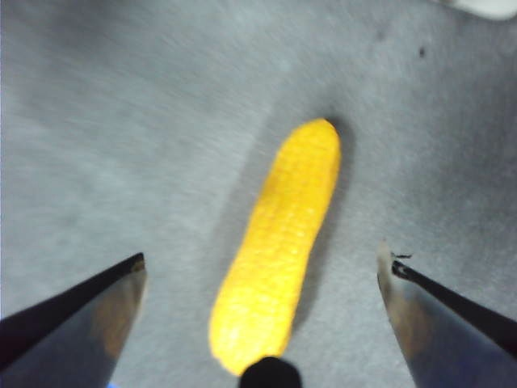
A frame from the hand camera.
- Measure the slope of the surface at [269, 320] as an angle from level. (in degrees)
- 15°.
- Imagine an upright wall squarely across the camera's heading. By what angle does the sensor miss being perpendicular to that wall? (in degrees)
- 8°.
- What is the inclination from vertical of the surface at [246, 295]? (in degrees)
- 73°.
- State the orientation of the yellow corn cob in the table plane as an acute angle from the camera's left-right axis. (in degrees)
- 73°.
